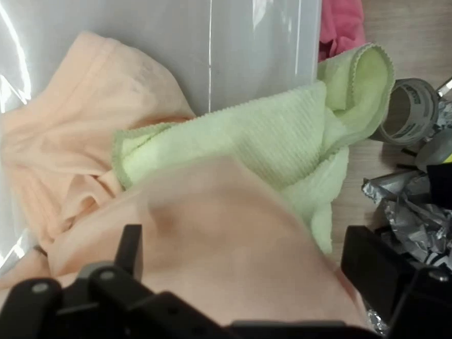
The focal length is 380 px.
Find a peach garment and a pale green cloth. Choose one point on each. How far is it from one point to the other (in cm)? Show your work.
Peach garment: at (111, 93), depth ≈ 23.5 cm
Pale green cloth: at (289, 131), depth ≈ 18.0 cm
Gap across the image ≈ 9.9 cm
Depth gap = 23.5 − 18.0 = 5.5 cm
Total distance = √(gap across the image² + depth gap²) = √(9.9² + 5.5²) = 11.3 cm
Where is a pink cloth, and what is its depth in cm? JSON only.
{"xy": [341, 22], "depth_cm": 48.6}
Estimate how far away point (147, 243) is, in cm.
17.3
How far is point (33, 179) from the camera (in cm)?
24.8
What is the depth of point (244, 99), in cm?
25.9
